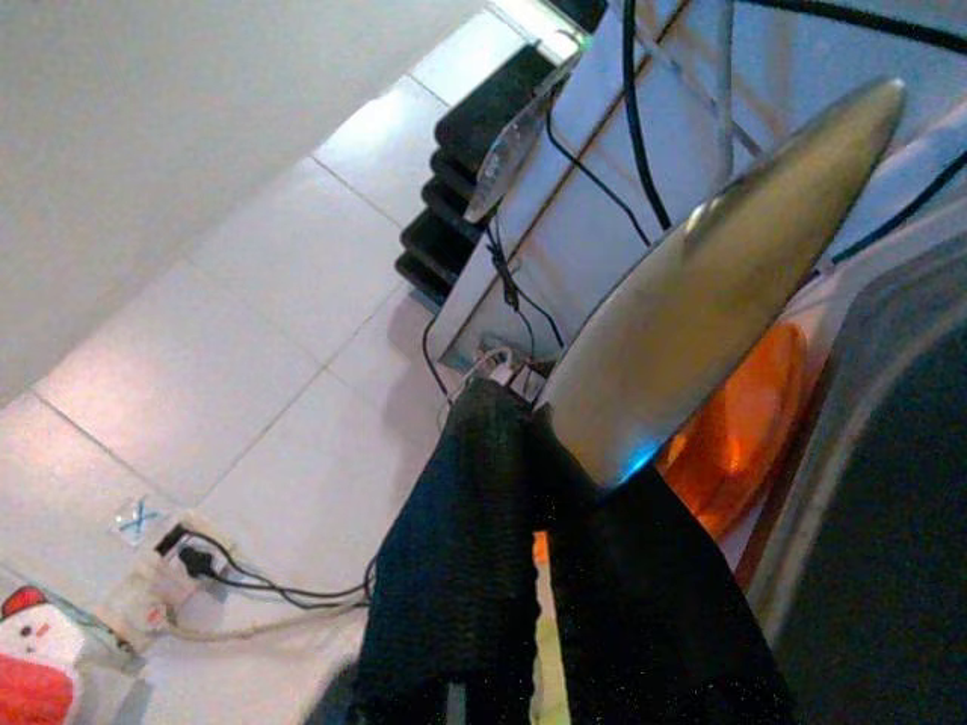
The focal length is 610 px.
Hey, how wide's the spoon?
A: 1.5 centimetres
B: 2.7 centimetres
A: 1.5 centimetres
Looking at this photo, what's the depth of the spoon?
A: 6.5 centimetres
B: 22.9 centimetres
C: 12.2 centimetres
A: 6.5 centimetres
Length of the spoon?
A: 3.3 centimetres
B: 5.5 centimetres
B: 5.5 centimetres
